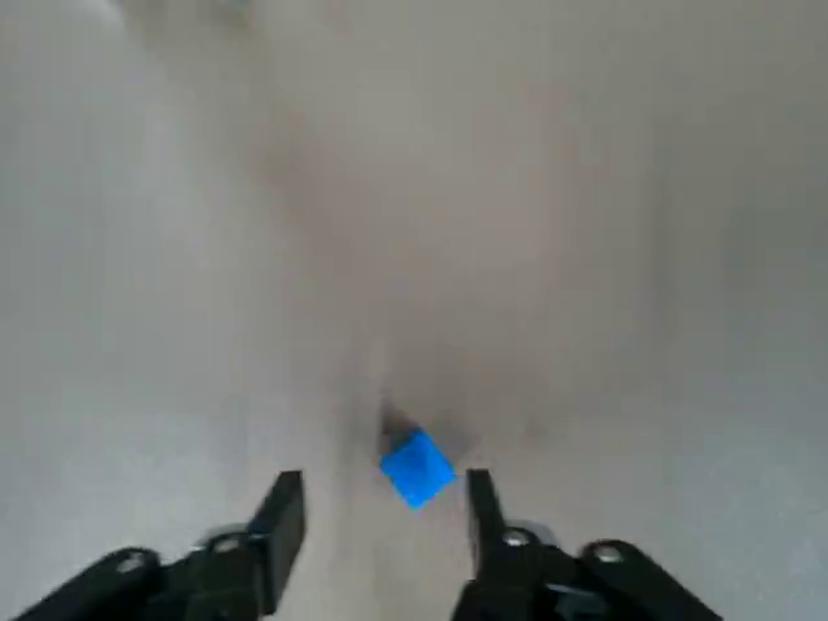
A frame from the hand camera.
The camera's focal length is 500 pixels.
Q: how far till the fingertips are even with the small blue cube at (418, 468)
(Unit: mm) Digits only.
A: 28
